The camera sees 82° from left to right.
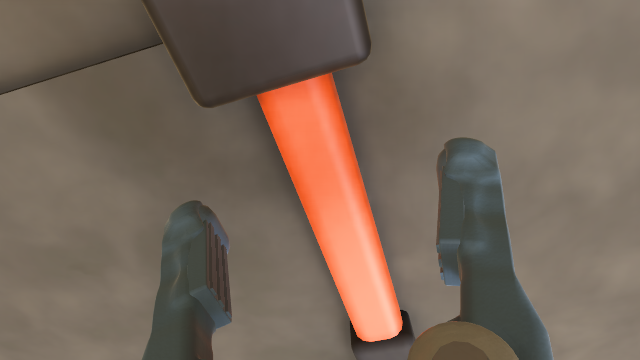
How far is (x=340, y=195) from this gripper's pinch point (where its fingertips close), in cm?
1.7

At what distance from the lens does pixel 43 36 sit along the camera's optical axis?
0.426ft

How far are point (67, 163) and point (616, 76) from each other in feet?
0.69

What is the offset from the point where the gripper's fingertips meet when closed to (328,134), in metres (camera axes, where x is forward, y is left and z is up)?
(0.002, -0.001, 0.021)

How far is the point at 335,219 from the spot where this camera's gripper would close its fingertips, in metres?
0.03

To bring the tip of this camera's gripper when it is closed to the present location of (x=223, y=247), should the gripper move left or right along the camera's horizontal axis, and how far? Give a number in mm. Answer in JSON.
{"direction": "left", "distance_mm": 34}

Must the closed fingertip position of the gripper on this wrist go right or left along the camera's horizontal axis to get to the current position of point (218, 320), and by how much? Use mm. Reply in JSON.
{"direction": "left", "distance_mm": 29}

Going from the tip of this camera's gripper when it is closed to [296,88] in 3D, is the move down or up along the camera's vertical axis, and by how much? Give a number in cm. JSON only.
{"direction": "up", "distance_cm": 3.4}

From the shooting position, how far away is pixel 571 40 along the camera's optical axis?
0.12 metres

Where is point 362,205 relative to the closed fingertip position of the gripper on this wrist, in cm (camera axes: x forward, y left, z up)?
(2.3, -1.5, -0.5)

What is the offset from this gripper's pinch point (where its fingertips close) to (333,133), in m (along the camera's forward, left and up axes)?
(0.002, -0.003, 0.021)

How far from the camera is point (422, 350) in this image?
63mm

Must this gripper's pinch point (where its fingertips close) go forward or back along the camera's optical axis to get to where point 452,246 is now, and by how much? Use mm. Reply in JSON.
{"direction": "back", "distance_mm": 40}

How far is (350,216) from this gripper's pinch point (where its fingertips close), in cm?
2.6

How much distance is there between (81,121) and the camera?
140mm

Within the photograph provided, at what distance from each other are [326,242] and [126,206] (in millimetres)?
90

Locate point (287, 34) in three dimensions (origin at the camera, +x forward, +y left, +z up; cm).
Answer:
(9.6, 0.8, 3.8)

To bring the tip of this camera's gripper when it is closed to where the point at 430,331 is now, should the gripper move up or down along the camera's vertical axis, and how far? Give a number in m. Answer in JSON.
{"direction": "down", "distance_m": 0.021}

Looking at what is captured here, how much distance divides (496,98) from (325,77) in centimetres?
6.5

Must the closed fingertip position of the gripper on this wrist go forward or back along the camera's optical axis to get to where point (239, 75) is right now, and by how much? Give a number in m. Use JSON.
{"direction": "back", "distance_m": 0.021}
